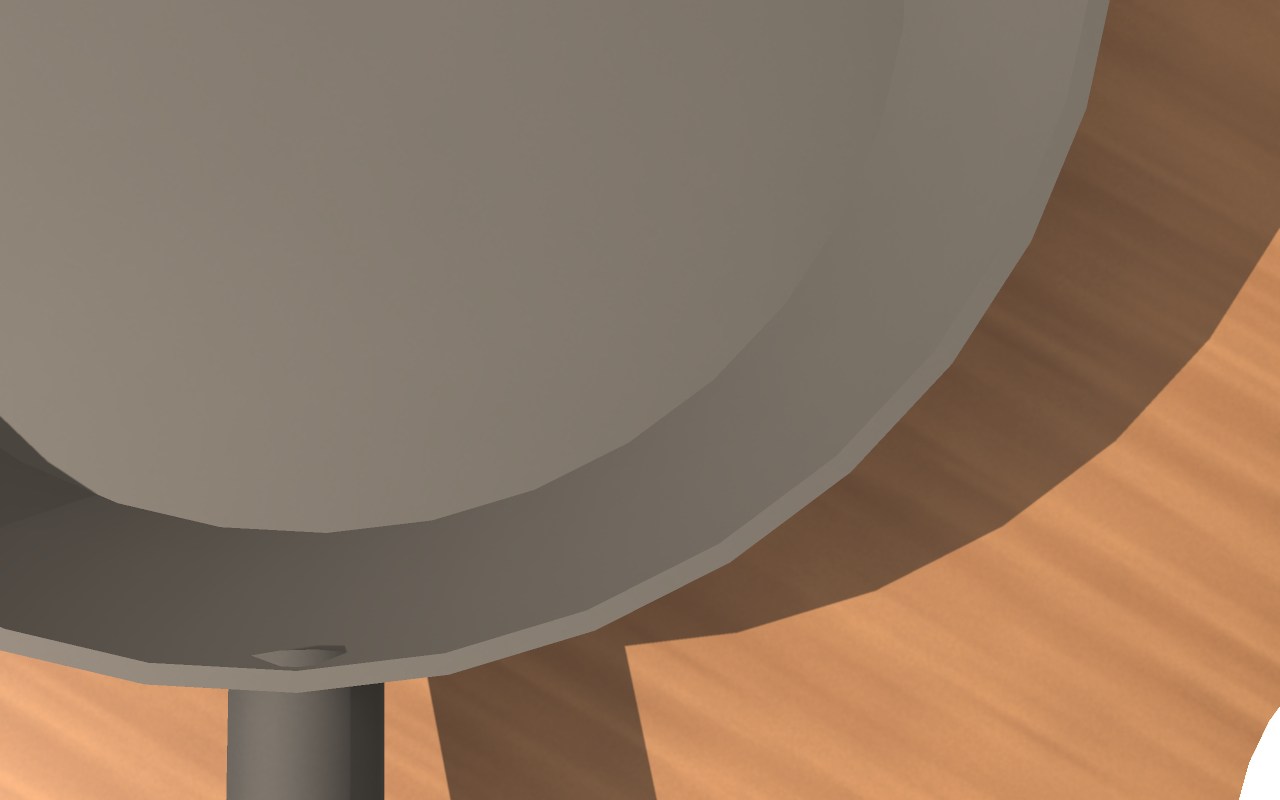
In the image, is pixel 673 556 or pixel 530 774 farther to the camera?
pixel 530 774

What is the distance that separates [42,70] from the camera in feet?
1.49

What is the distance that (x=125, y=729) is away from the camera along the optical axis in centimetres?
44.0

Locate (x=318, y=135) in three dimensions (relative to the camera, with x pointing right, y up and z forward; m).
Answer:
(-0.050, 0.041, 0.452)

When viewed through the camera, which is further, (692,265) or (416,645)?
(692,265)

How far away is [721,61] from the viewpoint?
453 mm

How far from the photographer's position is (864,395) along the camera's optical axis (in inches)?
16.09

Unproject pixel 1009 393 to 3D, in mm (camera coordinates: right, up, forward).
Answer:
(57, 1, 449)

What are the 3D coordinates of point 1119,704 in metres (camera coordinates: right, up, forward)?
(0.073, -0.046, 0.441)

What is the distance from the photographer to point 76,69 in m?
0.45

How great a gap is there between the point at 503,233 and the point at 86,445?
0.07 metres

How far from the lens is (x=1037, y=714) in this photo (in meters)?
0.44

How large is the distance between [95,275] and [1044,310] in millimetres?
147

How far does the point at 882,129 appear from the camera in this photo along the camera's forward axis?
45.1 cm

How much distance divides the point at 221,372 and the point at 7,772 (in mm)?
69

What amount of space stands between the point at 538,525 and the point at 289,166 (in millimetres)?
71

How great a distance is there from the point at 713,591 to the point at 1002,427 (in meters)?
0.05

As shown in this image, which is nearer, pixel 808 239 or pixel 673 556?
pixel 673 556

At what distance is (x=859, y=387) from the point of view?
0.41 metres

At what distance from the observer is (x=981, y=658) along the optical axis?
1.450ft

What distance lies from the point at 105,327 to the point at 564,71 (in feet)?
0.27
